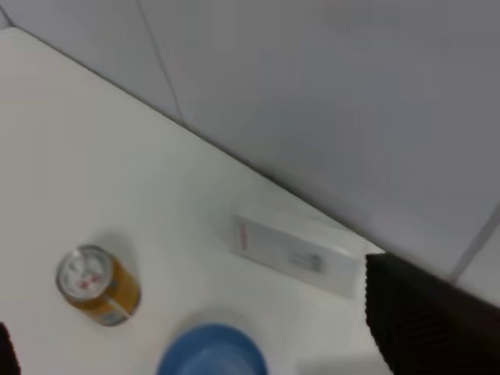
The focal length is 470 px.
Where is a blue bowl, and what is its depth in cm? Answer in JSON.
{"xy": [211, 349], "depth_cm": 51.0}
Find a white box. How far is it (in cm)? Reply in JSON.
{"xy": [322, 254], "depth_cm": 53.3}
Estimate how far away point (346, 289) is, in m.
0.549
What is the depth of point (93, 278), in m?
0.478
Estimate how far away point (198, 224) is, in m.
0.628
